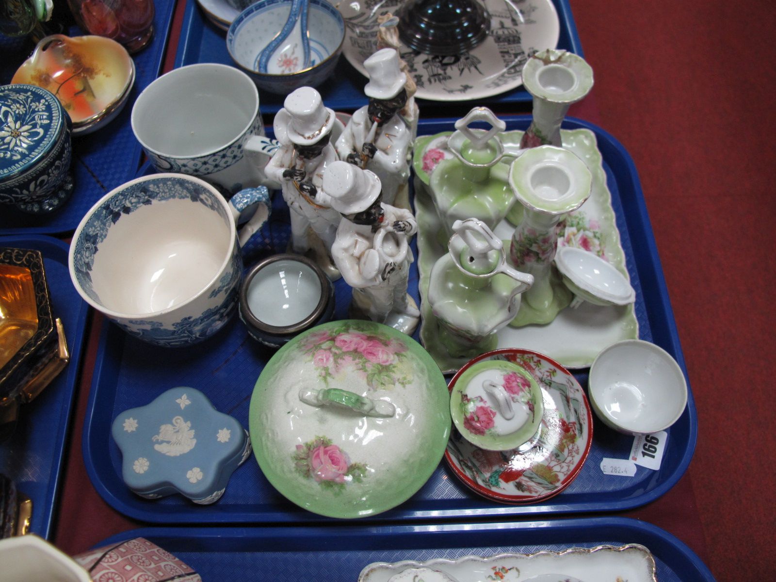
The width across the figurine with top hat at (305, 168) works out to 5.0 centimeters.
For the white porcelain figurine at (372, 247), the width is 5.7 centimeters.
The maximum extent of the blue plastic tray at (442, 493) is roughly 48.7 centimeters.
